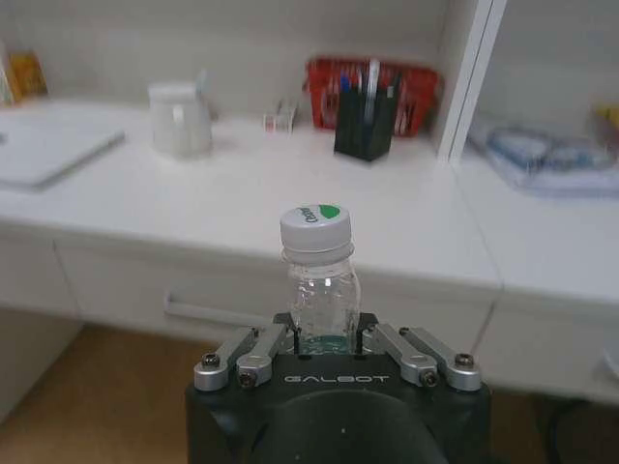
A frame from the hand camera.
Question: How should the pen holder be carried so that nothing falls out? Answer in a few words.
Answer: Keep it upright and level.

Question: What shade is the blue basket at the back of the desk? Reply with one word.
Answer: Red

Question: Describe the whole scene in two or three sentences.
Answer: A dark gripper marked GALBOT holds a clear bottle with a white cap in front of a white desk. On the desk behind it are a pen holder, a basket and a white cup-like container, all slightly blurry. A drawer with a handle is visible under the desktop, with a brown floor below.

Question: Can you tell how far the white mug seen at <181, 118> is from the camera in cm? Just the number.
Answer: 57.3

